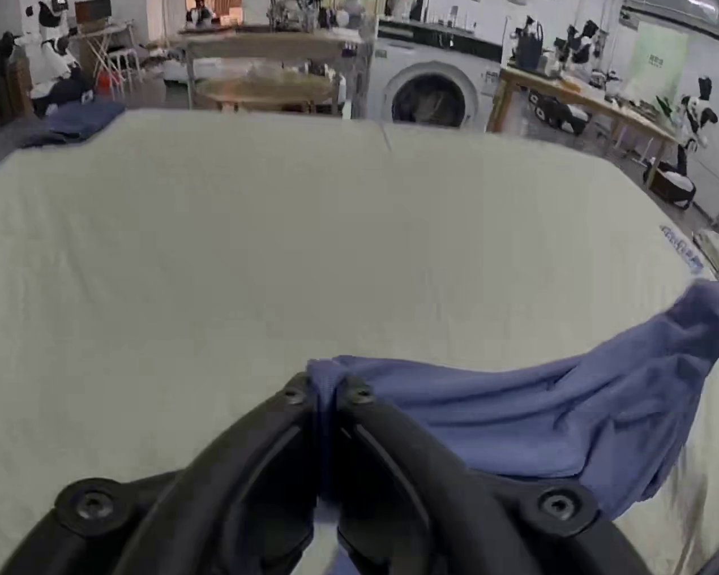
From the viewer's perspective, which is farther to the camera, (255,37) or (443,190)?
(255,37)

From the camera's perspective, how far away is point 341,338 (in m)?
0.346

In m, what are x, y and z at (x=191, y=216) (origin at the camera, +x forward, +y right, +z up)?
(0.423, -0.248, 0.099)

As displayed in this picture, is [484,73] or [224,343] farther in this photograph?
[484,73]

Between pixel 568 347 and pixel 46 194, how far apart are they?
0.876 m

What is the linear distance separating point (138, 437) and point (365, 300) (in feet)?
0.928

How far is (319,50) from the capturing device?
1.112 metres

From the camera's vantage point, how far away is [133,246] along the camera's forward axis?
1.187 feet

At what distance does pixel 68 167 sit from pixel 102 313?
1.410 feet

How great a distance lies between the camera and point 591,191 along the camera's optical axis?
2.402ft

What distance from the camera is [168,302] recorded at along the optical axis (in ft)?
1.062

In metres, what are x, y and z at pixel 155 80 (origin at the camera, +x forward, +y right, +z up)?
(2.810, -2.464, 2.467)

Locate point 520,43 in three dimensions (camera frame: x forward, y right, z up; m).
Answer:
(1.449, 1.064, 1.434)

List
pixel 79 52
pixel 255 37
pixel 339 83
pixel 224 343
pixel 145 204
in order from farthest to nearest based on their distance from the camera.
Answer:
pixel 79 52 → pixel 339 83 → pixel 255 37 → pixel 145 204 → pixel 224 343

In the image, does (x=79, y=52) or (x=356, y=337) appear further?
(x=79, y=52)

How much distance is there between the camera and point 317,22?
112.8 centimetres

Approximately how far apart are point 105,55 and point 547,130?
5.741 m

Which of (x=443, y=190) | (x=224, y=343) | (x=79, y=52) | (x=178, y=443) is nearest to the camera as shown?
(x=178, y=443)

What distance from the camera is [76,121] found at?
0.515 metres

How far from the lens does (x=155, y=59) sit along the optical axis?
315.9 centimetres

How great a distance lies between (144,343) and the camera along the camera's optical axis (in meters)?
0.286

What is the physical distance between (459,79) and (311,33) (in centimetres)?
69.7

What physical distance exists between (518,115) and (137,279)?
4.885 meters
